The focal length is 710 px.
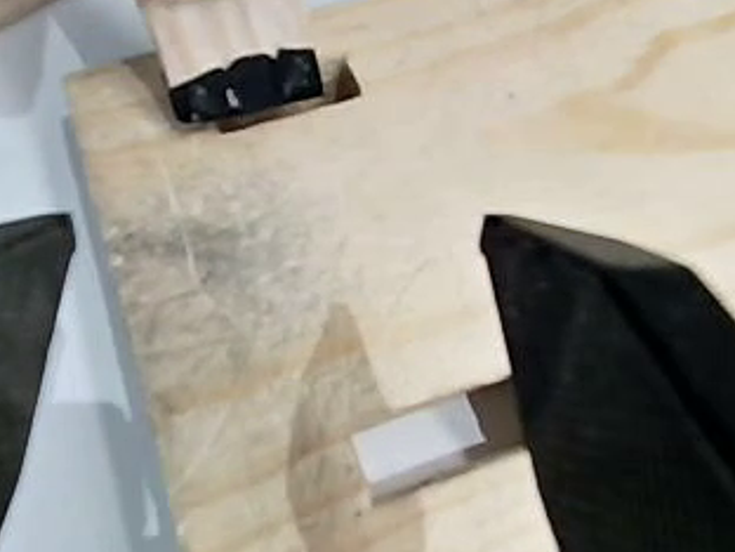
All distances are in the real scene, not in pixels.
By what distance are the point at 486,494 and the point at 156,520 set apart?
64 millimetres

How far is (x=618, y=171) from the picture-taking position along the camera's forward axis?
16.6 centimetres

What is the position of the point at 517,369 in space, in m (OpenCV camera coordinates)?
(0.018, 0.011, 0.096)

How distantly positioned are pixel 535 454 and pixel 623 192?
0.290 feet

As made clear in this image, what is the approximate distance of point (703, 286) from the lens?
0.249 ft

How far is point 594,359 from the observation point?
0.076 m

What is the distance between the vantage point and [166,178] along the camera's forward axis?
15.2 centimetres

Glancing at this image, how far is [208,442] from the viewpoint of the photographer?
128 millimetres

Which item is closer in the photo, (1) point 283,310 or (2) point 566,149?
(1) point 283,310

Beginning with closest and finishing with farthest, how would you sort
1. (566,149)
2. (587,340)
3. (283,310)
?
(587,340) < (283,310) < (566,149)

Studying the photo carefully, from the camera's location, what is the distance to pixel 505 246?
9.8 cm

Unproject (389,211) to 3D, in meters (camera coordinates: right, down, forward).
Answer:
(0.005, -0.014, 0.154)

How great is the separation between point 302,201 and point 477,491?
0.213 feet

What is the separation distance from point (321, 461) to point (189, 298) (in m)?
0.040

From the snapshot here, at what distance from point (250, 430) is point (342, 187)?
0.056 m

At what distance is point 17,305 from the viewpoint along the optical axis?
8.0 centimetres

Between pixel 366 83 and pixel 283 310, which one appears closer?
pixel 283 310

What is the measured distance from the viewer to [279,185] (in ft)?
0.504

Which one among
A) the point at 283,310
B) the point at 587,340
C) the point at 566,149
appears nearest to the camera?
the point at 587,340

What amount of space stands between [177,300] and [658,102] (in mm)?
120

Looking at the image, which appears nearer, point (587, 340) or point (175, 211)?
point (587, 340)

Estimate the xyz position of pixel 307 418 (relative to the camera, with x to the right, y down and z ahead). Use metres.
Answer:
(-0.011, 0.026, 0.132)

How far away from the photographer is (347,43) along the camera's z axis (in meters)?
0.175
